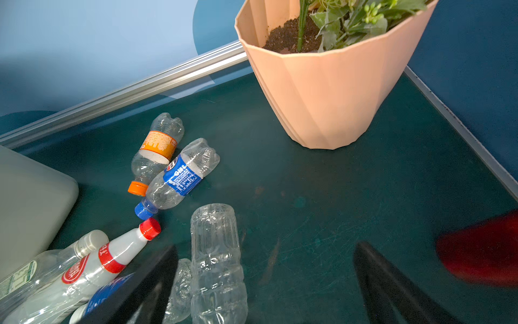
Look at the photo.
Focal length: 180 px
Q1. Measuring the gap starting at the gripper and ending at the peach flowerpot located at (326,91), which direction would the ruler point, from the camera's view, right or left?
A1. right

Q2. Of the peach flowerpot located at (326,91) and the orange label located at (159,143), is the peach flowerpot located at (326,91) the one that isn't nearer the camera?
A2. no

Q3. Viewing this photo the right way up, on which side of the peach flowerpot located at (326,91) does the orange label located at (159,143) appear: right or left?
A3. left

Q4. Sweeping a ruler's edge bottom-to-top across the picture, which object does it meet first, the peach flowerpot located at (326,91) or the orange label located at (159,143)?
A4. the orange label

